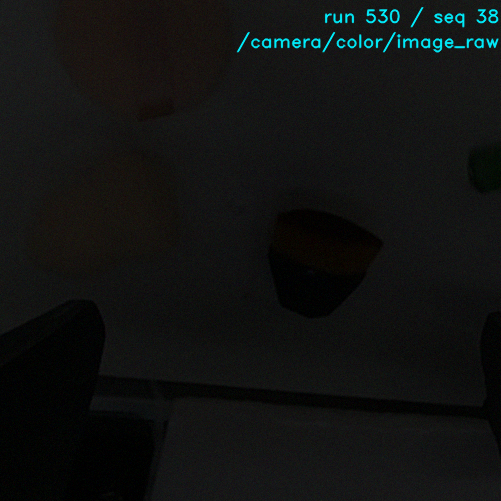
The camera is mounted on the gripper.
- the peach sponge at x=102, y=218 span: 5 cm.
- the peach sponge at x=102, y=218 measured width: 4 cm.
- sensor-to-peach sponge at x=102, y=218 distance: 24 cm.
